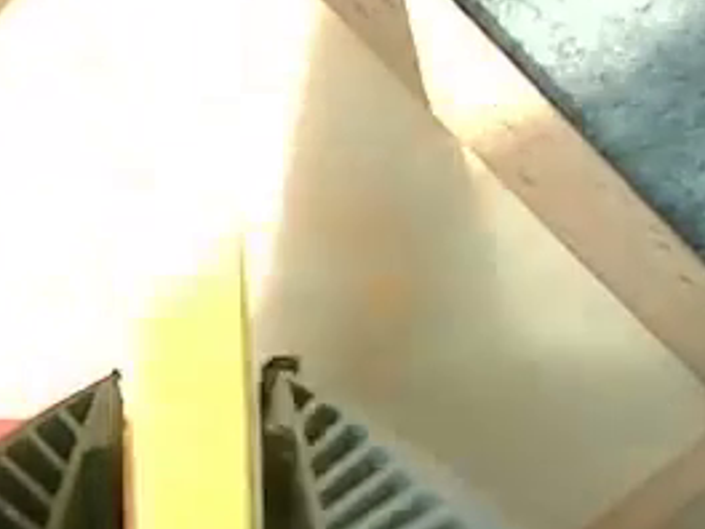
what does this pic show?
Two ribbed gripper fingers on either side of a yellow object, over a pale surface with a wood-colored border and strong glare on the left.

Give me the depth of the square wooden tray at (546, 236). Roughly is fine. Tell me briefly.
Somewhere near 142 mm.

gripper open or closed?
It's partly open, with a yellow object between the fingers.

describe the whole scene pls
A wrist camera view looks past two ribbed gripper fingers with a yellow, straight-edged object between them. Behind them is a pale, slightly shiny surface bordered by light wood-colored strips, with a mottled blue-grey area at the top right. Bright light washes out most of the left side.

